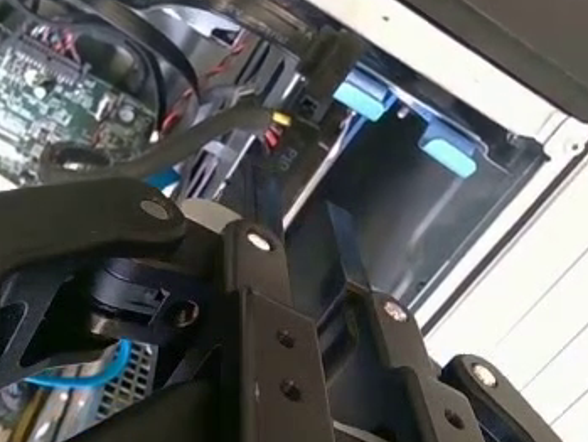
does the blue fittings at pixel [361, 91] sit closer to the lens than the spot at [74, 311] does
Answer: no
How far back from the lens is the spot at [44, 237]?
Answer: I'd say 0.090 m.
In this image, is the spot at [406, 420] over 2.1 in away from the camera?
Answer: yes
